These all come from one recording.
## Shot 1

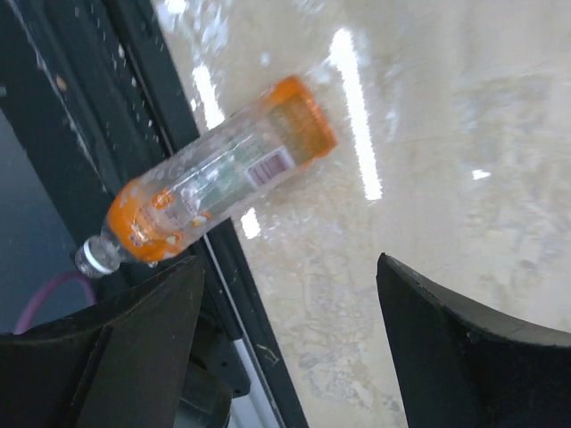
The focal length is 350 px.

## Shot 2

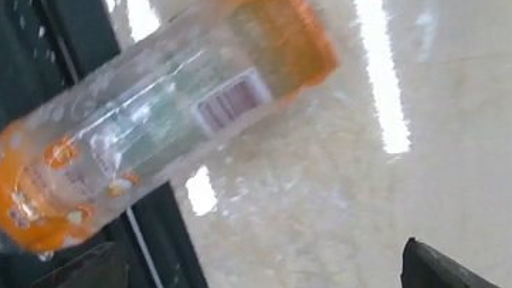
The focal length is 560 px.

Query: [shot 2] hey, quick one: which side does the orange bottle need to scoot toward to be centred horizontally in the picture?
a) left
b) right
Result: b
